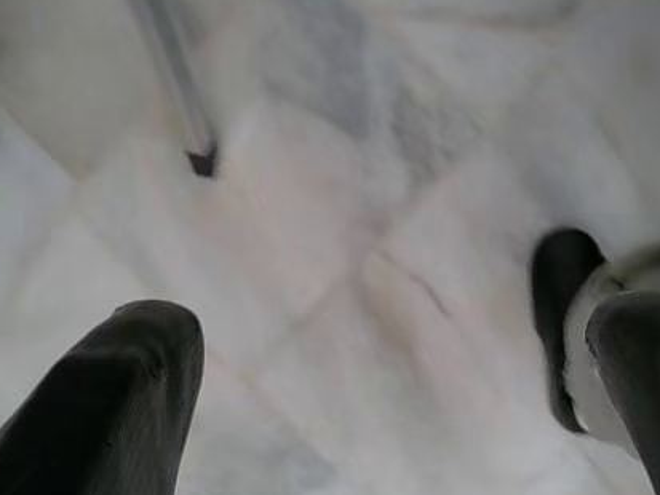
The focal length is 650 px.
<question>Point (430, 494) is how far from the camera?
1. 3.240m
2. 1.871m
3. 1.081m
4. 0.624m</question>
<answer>4</answer>
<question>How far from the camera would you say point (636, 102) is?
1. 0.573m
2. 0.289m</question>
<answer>1</answer>
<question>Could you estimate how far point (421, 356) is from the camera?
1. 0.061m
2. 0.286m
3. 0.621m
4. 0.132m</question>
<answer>3</answer>
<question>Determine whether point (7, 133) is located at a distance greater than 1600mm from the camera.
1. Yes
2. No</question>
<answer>2</answer>
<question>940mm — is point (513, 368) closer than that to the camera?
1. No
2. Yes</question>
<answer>2</answer>
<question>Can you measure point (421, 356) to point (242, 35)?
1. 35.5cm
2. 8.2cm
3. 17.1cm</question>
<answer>1</answer>
